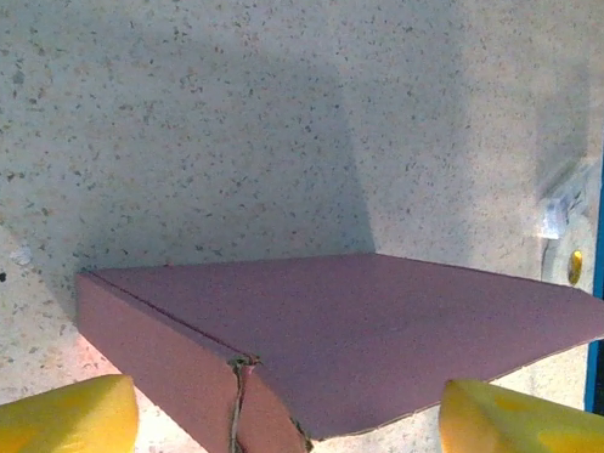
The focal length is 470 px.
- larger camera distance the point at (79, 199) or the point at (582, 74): The point at (582, 74)
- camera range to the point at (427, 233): 37.1 cm
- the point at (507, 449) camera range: 6.7 cm
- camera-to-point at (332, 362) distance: 12.3 cm
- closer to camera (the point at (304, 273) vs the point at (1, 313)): The point at (1, 313)
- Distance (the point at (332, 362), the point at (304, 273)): 11.3 cm
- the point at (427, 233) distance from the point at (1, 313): 28.9 cm
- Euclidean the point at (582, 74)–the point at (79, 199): 55.5 cm
